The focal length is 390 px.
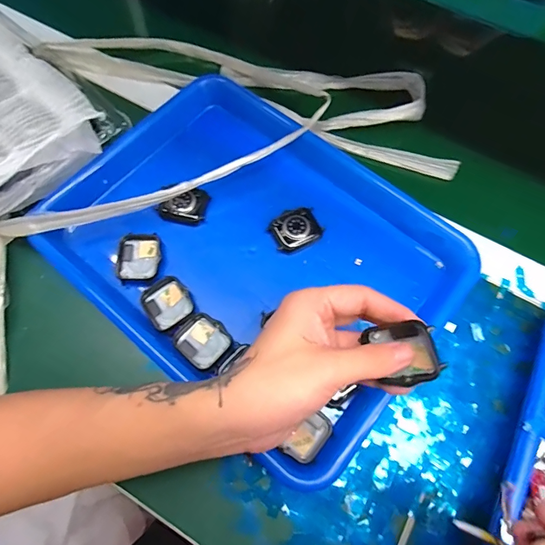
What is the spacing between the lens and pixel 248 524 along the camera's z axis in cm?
28.2

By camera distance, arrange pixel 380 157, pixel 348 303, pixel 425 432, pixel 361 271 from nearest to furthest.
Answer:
pixel 348 303, pixel 425 432, pixel 361 271, pixel 380 157

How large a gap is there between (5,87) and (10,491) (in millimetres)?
323

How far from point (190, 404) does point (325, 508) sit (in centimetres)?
14.6

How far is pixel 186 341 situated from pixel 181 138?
0.213 m

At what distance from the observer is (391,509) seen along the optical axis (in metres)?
0.288

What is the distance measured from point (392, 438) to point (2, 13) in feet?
1.838

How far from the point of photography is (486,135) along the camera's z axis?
95.1cm

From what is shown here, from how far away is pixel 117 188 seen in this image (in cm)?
38.4

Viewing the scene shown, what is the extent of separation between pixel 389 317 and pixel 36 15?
3.150 ft

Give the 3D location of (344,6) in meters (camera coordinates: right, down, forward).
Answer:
(0.352, -1.302, 1.903)

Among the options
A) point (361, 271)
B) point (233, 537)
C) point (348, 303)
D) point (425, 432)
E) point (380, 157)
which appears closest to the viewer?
point (348, 303)

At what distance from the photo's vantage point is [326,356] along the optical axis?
0.221 meters

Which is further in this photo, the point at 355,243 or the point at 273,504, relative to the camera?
the point at 355,243

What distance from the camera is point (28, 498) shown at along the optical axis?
256 mm

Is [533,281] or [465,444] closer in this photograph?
[465,444]

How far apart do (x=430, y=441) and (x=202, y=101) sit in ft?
1.235

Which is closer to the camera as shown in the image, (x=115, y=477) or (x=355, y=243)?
(x=115, y=477)

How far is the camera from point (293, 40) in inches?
76.83

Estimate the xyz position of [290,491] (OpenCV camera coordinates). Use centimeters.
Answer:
(1.4, 16.3, 28.9)

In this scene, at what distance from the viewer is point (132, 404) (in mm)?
234

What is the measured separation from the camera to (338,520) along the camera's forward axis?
28.4 centimetres

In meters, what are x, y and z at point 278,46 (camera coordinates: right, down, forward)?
(0.031, -1.139, 1.955)
